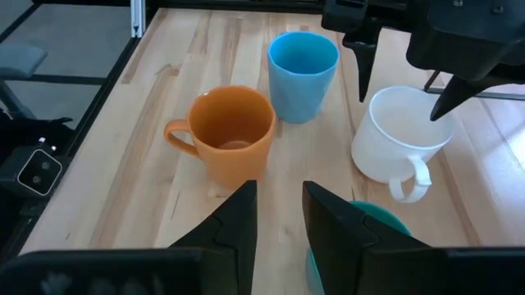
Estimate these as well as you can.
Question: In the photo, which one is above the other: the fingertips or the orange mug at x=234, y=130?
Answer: the orange mug at x=234, y=130

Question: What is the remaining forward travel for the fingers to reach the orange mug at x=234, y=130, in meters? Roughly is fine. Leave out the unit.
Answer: 0.21

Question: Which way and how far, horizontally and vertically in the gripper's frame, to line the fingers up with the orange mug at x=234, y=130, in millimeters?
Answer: 44 left, 39 down

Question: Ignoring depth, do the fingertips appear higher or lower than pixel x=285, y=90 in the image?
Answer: lower

